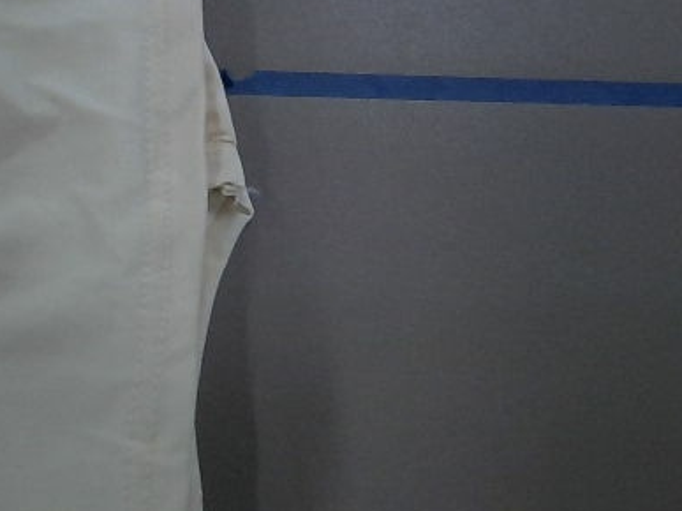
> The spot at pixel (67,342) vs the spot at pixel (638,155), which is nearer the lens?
The spot at pixel (67,342).
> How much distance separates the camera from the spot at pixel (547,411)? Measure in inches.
Roughly 11.1 in.
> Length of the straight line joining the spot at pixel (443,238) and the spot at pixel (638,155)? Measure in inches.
Roughly 3.4 in.
